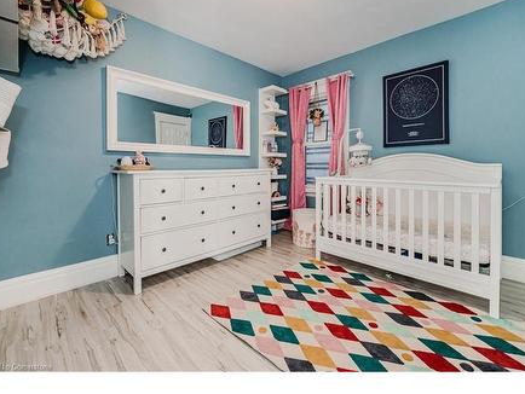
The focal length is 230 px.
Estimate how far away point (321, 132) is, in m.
3.301
